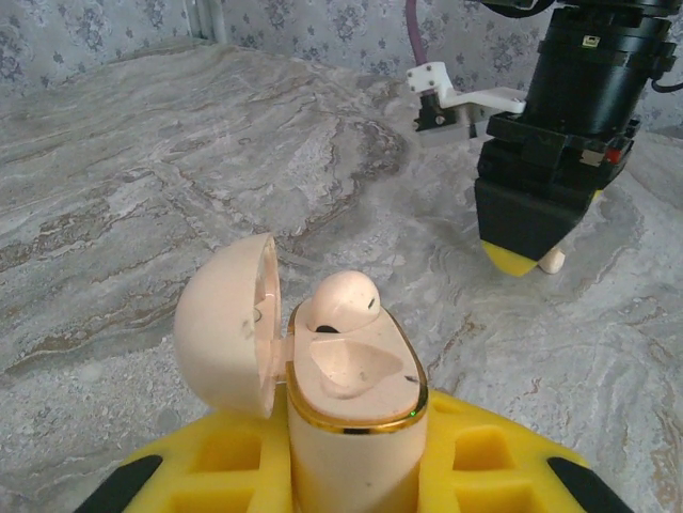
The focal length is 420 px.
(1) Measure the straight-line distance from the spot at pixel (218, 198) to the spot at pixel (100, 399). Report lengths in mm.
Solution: 177 mm
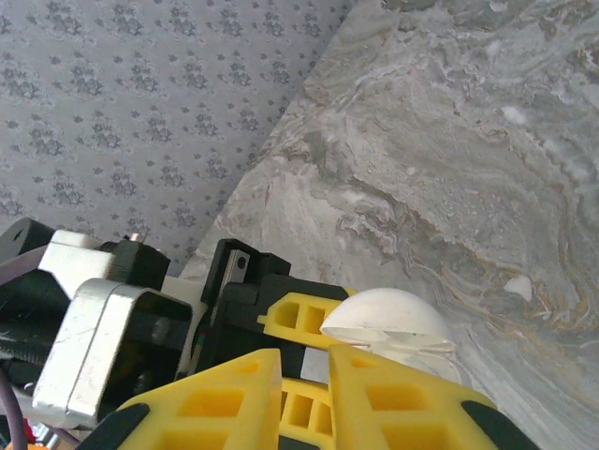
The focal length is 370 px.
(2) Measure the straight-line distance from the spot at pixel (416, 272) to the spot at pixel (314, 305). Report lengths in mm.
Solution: 229 mm
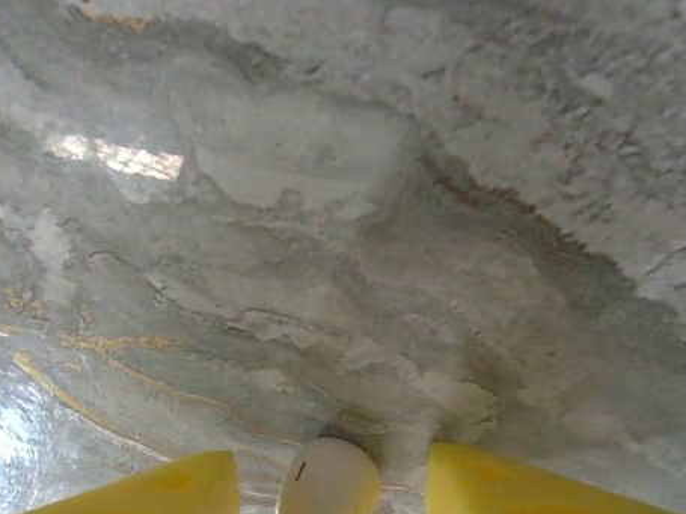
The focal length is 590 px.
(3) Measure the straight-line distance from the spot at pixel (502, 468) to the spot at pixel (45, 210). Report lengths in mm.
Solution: 70 mm
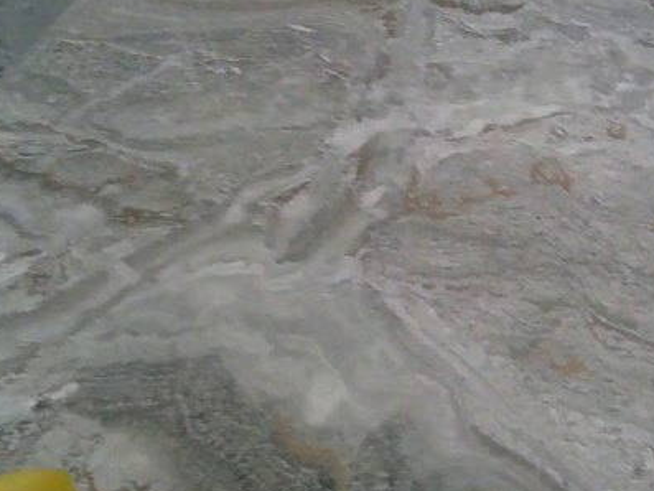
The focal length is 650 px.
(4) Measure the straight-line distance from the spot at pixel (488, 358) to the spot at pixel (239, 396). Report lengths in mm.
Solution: 68 mm
